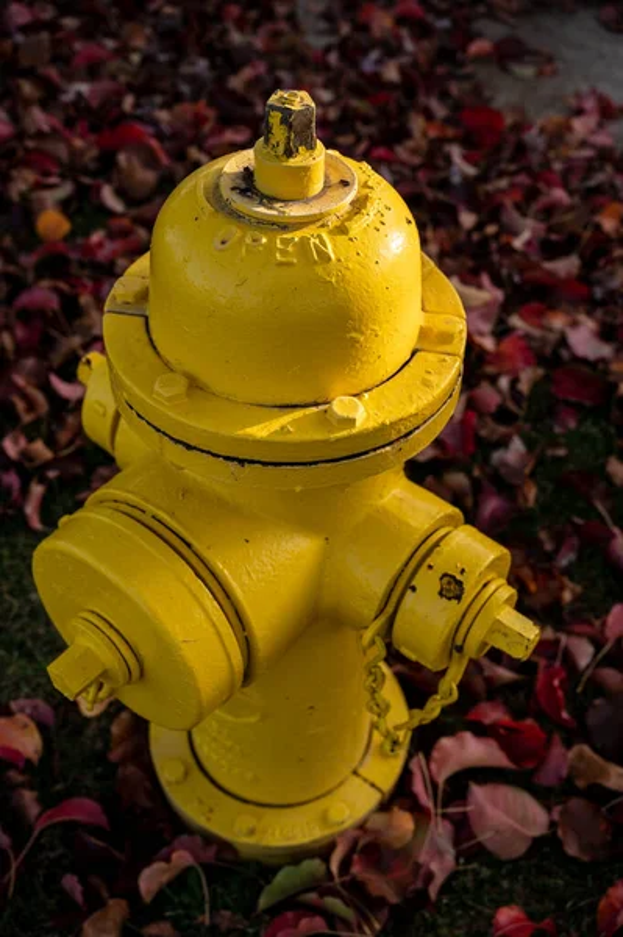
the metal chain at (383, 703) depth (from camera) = 1.332 m
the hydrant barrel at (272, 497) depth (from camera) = 1.205 m
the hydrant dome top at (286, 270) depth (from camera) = 1.105 m
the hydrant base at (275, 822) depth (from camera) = 1.502 m
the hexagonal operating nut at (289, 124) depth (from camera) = 1.111 m
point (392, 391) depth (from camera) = 1.176 m
